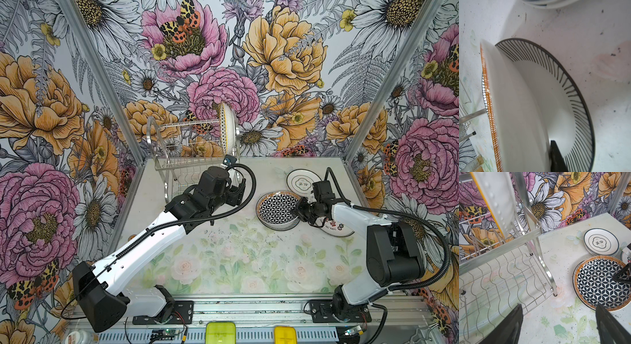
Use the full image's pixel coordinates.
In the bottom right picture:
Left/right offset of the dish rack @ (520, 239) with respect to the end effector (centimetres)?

Left 4.4 cm.

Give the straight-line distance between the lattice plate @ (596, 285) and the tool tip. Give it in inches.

Roughly 13.4 in.

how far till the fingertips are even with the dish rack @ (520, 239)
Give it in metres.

Roughly 0.049 m.

